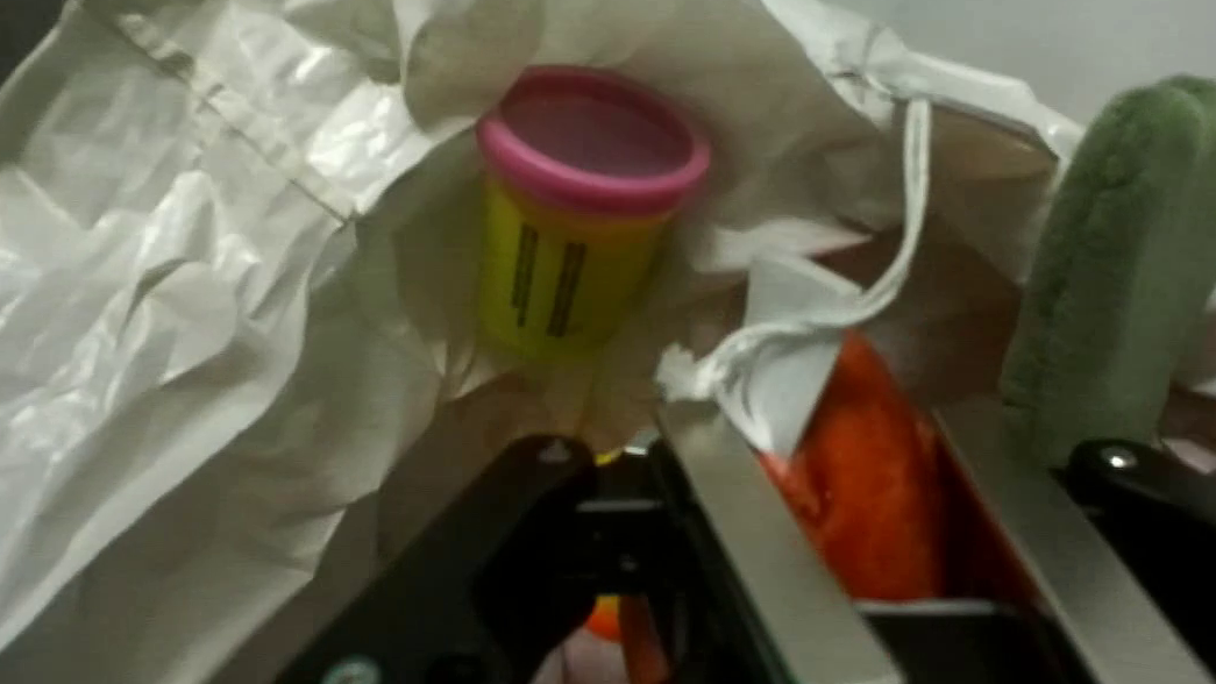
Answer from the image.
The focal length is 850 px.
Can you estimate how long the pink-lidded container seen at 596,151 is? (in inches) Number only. 2.7
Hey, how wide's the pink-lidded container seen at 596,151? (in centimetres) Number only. 4.1
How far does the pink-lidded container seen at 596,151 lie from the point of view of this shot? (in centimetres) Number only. 17.6
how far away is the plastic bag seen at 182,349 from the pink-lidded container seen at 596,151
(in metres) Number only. 0.088
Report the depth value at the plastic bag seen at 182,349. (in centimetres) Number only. 16.1
